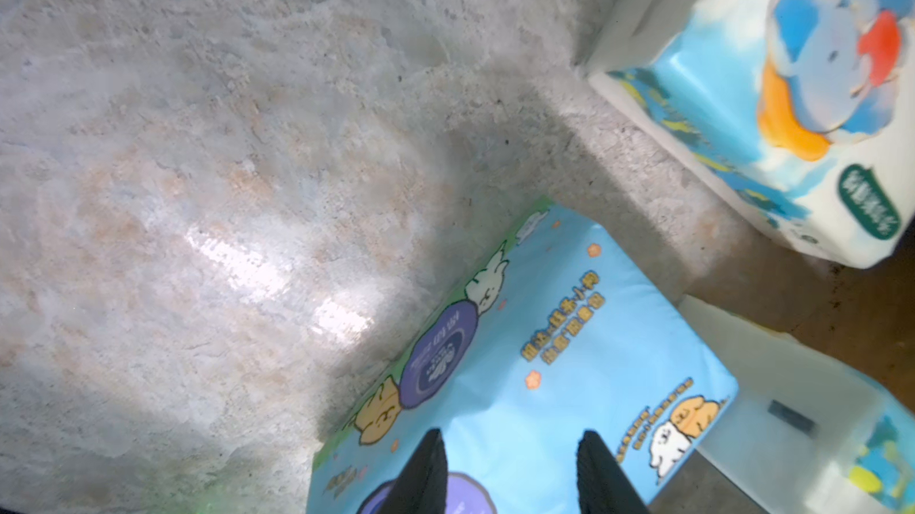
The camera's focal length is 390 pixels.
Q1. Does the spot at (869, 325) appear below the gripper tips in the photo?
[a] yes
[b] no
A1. b

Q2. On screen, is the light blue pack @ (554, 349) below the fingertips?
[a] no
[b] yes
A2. a

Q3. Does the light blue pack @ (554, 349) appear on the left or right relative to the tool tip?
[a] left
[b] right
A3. b

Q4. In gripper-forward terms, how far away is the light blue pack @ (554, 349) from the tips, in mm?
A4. 27 mm

